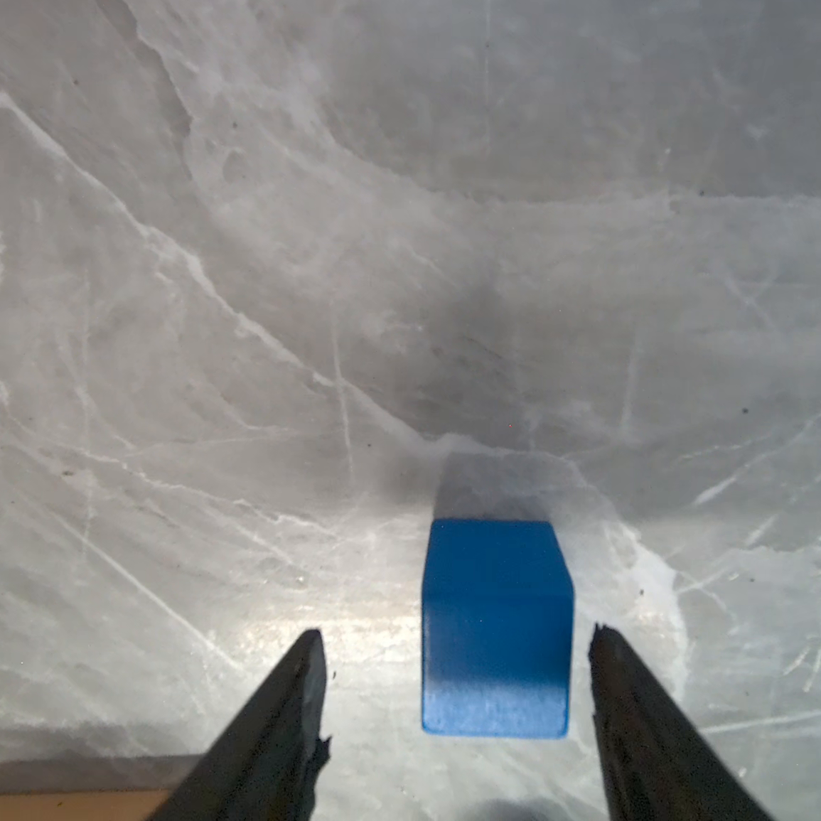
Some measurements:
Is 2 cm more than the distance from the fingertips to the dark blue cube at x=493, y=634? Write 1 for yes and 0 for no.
1
